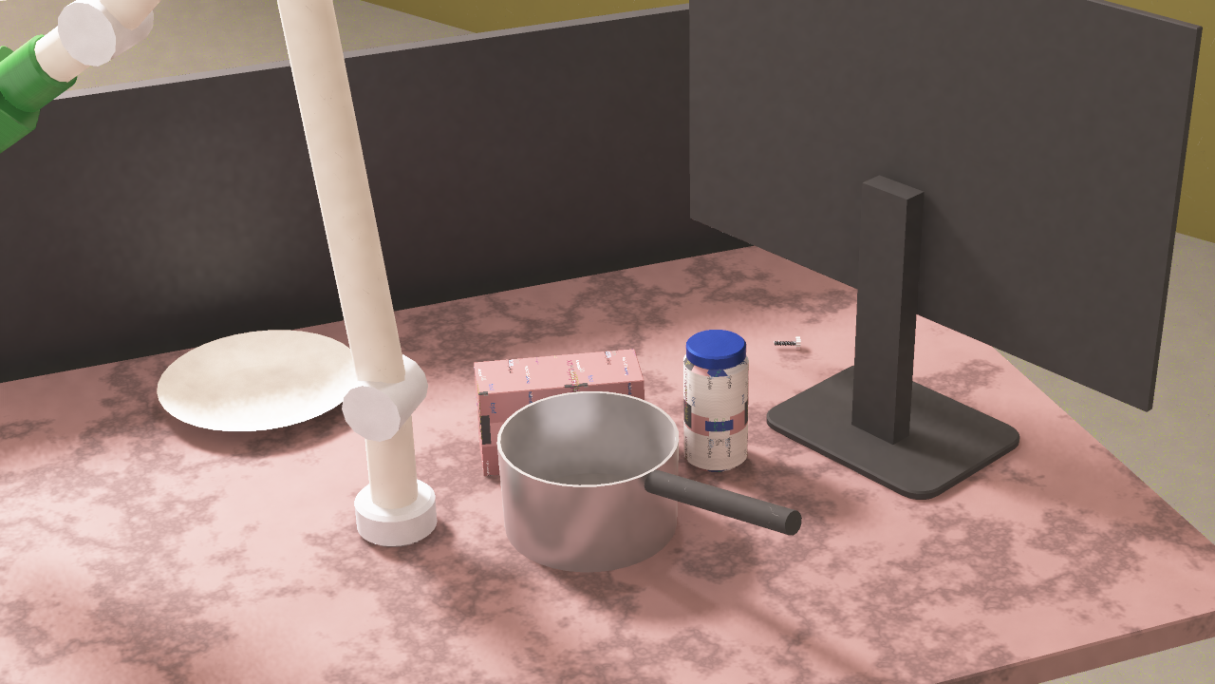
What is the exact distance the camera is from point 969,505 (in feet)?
6.044

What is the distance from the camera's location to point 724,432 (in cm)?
187.7

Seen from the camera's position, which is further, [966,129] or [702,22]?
[702,22]

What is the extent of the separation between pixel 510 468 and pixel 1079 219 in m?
0.555

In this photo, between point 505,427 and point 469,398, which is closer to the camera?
point 505,427

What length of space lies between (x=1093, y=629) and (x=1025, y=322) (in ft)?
0.950

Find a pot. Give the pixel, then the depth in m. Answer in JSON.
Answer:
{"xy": [601, 455], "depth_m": 1.891}

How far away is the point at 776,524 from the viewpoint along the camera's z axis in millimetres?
1620

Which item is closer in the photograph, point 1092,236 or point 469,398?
point 1092,236

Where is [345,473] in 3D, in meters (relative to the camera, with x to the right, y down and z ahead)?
(-0.263, 0.132, 1.919)

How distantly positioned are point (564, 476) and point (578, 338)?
0.291 m

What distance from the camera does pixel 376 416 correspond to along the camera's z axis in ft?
5.702

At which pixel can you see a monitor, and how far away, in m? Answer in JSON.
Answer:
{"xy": [949, 196], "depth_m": 1.788}

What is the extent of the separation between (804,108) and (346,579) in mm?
637

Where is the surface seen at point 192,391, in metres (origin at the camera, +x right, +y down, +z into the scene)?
(-0.445, 0.053, 2.052)

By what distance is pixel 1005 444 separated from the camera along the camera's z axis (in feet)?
6.297

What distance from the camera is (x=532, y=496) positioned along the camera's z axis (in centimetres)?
173.8

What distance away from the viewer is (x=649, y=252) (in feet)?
7.683

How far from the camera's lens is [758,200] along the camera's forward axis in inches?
78.20
